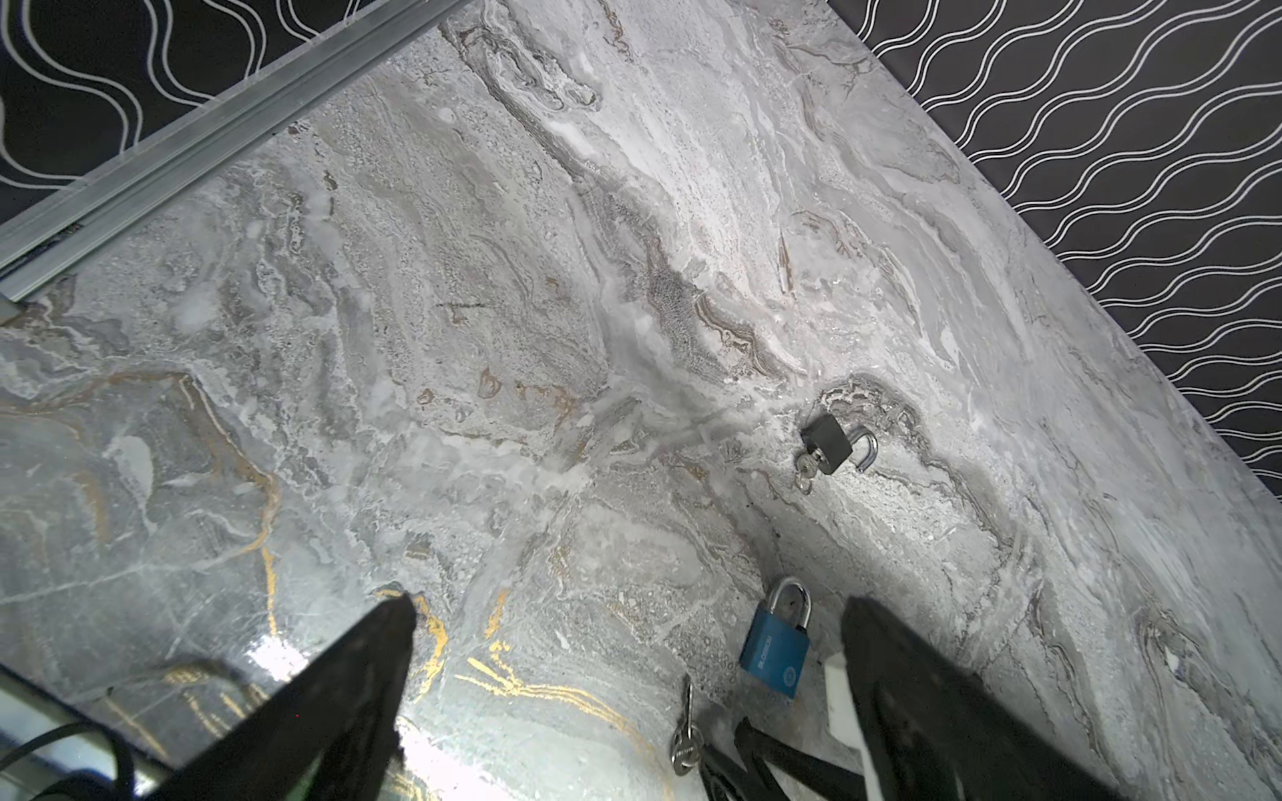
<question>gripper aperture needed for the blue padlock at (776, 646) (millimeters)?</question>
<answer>roughly 39 mm</answer>
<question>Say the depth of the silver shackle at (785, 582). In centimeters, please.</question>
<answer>Roughly 29.0 cm from the viewpoint.</answer>
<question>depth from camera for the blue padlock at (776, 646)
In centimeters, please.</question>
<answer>Estimated at 27.2 cm.</answer>
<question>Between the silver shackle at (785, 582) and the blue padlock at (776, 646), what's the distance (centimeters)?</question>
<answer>Roughly 3.6 cm.</answer>
